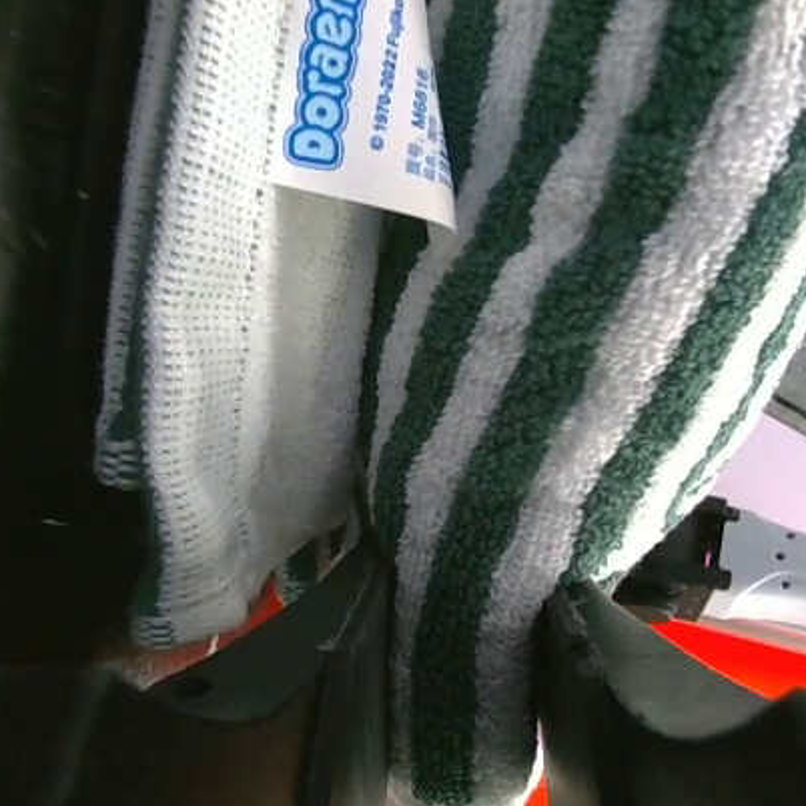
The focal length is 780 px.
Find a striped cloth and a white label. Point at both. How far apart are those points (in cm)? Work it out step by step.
Striped cloth: at (672, 133), depth ~ 9.8 cm
White label: at (361, 129), depth ~ 9.5 cm
Difference in the image plane ~ 3.9 cm
Depth difference = 9.8 - 9.5 = 0.3 cm
Total distance = sqrt(difference in the image plane**2 + depth difference**2) = sqrt(3.9**2 + 0.3**2) = 3.9 cm
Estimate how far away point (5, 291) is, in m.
0.073
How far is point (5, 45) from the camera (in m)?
0.066
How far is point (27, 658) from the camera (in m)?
0.089
